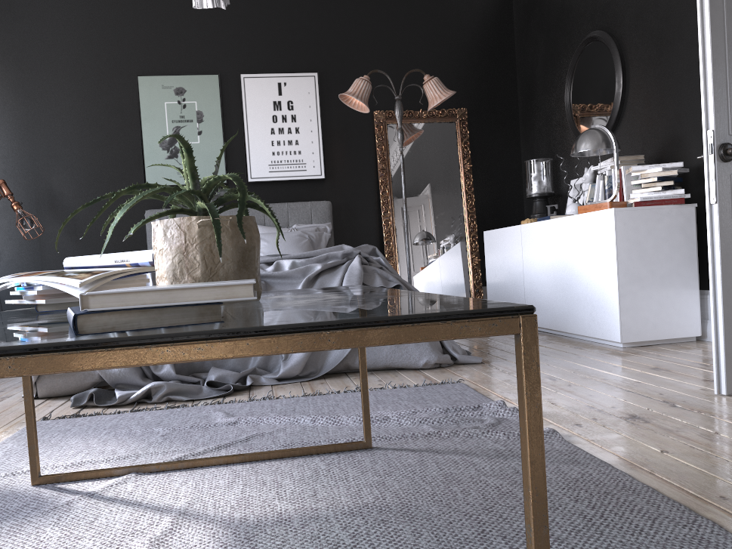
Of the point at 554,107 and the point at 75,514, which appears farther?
the point at 554,107

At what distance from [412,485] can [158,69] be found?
575cm

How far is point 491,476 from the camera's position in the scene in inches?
74.5

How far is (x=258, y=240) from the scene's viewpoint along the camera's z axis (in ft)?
4.96

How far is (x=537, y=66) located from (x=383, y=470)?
5548 mm

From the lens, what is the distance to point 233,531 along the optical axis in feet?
5.29

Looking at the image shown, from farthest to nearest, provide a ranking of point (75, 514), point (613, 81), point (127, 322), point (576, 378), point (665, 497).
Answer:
point (613, 81) > point (576, 378) > point (75, 514) > point (665, 497) > point (127, 322)

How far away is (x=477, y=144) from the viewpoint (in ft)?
23.2

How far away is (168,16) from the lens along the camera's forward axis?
655 centimetres

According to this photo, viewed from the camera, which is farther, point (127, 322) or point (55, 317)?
point (55, 317)

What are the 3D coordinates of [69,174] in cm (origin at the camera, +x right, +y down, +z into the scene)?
(-283, -96, 640)

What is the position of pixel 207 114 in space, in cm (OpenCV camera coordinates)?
(-155, -156, 656)

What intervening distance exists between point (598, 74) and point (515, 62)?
182 cm

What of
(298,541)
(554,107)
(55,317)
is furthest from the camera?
(554,107)

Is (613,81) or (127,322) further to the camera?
(613,81)

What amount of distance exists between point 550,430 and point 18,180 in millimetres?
5806

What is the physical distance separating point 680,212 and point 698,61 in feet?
3.20

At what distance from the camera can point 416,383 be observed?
3.48 metres

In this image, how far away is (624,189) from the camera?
4582 mm

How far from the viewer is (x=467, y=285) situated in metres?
6.86

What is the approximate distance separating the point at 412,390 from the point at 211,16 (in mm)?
4878

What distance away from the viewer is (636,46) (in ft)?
16.3

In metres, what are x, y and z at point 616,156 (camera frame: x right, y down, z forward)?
(1.64, -0.77, 4.41)
